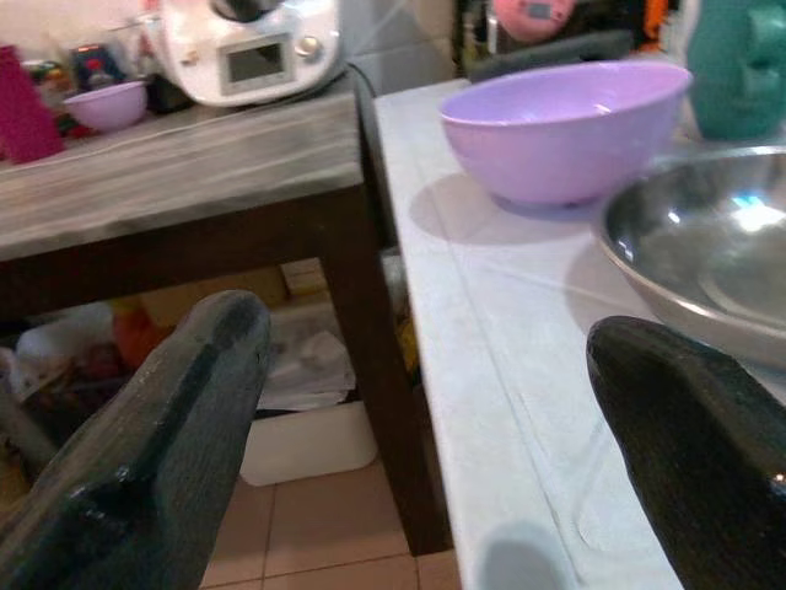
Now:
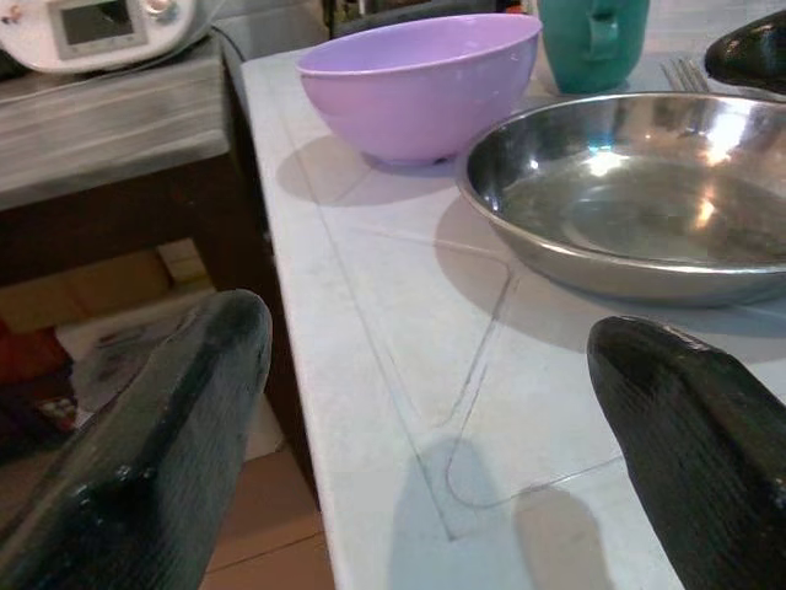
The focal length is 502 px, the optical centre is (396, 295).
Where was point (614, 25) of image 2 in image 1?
[774, 74]
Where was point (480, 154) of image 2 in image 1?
[619, 205]
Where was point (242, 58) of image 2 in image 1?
[373, 92]
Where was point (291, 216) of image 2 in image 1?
[423, 251]
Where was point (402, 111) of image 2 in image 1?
[540, 159]
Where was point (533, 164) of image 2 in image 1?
[673, 216]
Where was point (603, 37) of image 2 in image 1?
[760, 86]
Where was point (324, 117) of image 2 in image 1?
[461, 160]
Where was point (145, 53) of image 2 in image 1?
[291, 89]
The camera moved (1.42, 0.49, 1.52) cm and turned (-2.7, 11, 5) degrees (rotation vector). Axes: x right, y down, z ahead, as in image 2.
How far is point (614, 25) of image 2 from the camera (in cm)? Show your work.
Match in image 1: (774, 74)
Lens distortion: small
Without the rotation = (774, 74) rotated by (2.7, -11, -5) degrees = (628, 46)
Parallax in y = 46 − 25 = 21 px
Pixels from centre = 46 − 295 = -249 px
Depth = (focal length × move down − pixels from centre × move ahead) / parallax = (502 × 0.49 − (-249) × 1.52) / 21 = (245.98 − (-378.48)) / 21 = 624.46 / 21 = 29.7 cm
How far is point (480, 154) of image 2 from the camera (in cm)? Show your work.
Match in image 1: (619, 205)
Lens distortion: small
Without the rotation = (619, 205) rotated by (2.7, -11, -5) degrees = (504, 173)
Parallax in x = 504 − 480 = 24 px
Pixels from centre = 504 − 396 = 108 px
Depth = (focal length × move right − pixels from centre × move ahead) / parallax = (502 × 1.42 − 108 × 1.52) / 24 = (712.84 − 164.16) / 24 = 548.68 / 24 = 22.9 cm
